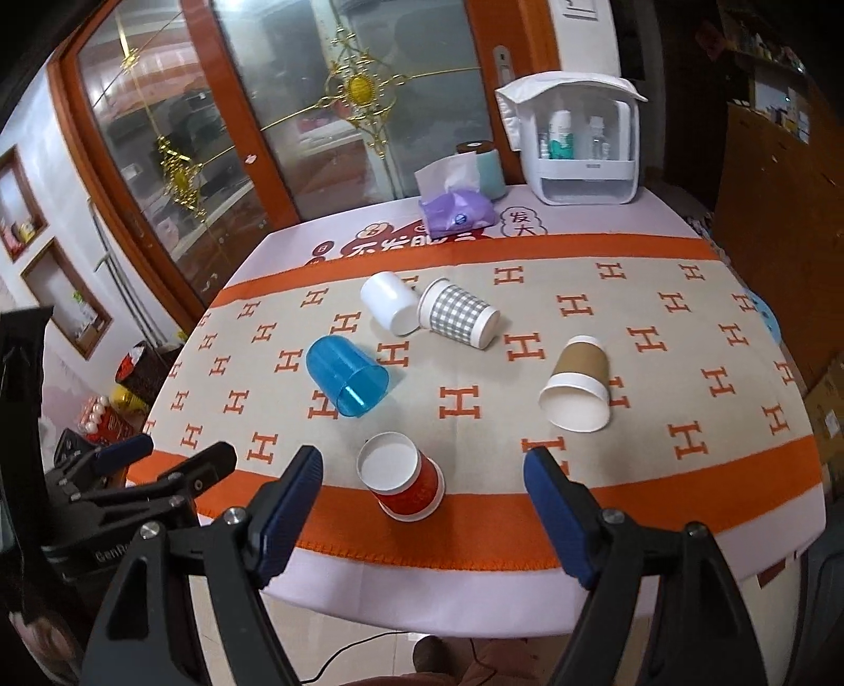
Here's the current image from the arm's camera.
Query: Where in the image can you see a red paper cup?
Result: (404, 484)
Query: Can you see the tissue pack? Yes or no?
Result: yes
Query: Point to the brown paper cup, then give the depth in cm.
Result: (578, 391), 28 cm
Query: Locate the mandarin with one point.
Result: mandarin not visible
